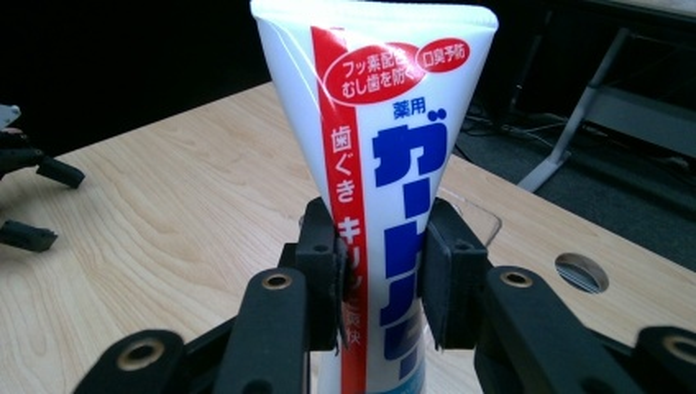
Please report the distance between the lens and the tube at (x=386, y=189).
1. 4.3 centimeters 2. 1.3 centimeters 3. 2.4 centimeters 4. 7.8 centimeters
4. 7.8 centimeters
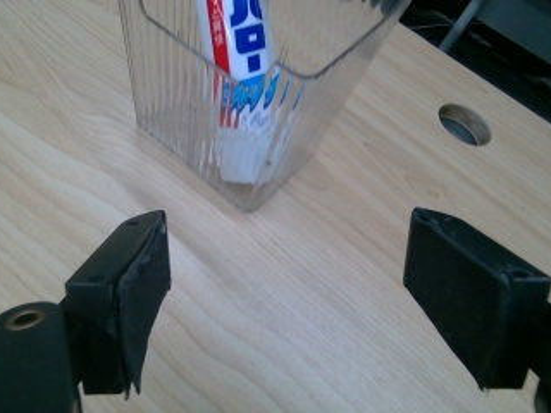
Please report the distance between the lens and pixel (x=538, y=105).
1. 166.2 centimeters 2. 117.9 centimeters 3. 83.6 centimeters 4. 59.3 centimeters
1. 166.2 centimeters
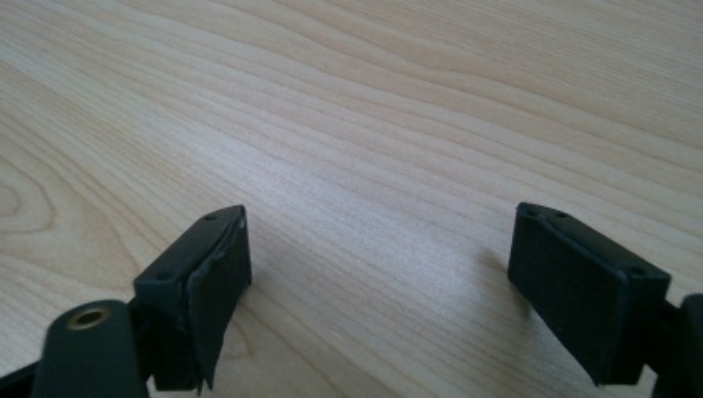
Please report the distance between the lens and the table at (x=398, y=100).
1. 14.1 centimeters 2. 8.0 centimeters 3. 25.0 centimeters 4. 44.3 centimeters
1. 14.1 centimeters
